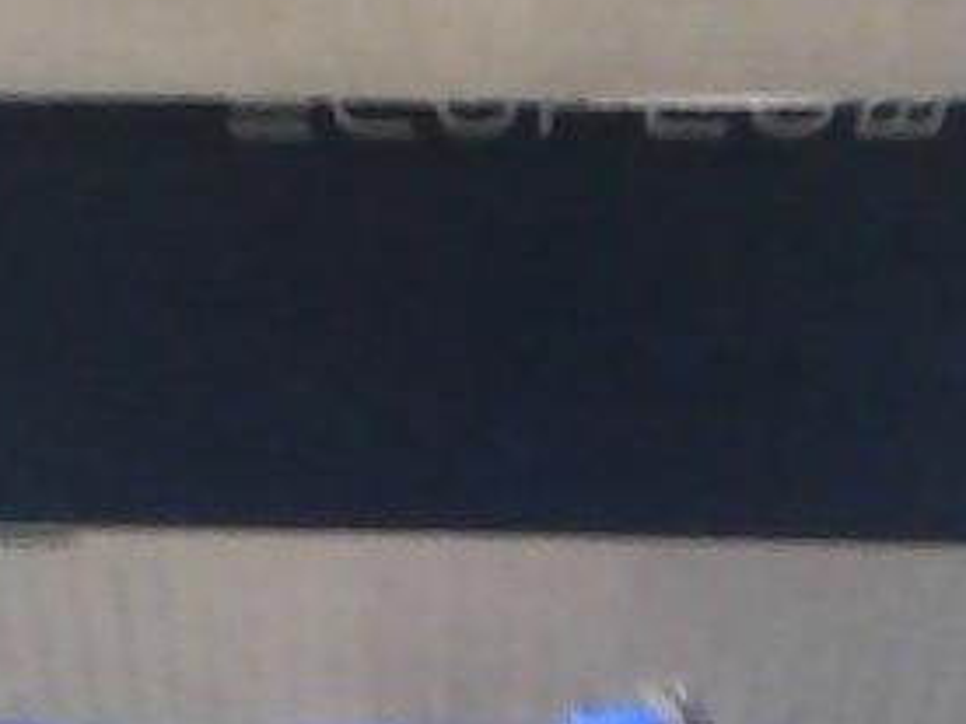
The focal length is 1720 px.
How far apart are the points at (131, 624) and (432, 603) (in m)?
0.044
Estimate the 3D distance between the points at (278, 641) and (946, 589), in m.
0.095
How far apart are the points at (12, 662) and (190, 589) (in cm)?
3.2
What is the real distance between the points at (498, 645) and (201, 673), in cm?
4.5
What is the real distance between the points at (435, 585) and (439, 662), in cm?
1.5
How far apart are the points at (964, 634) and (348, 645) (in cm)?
8.8
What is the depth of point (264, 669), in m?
0.257
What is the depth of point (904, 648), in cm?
24.9
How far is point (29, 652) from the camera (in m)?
0.257
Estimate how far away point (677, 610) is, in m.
0.246
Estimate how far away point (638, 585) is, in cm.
24.3
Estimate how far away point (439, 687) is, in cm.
25.7
